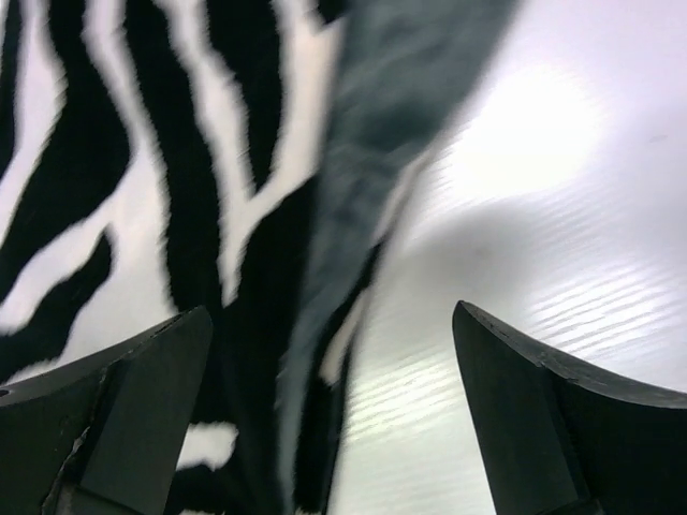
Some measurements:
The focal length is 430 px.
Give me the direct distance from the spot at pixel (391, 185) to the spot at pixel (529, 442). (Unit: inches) About 6 inches apart.
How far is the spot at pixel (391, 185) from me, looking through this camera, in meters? Roughly 0.21 meters from the viewpoint.
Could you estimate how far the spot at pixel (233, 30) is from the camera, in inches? 9 inches or so.
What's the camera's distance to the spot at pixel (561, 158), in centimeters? Roughly 18 centimeters.
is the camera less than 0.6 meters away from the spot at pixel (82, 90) Yes
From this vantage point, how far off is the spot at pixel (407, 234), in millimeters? The depth is 210 millimeters.
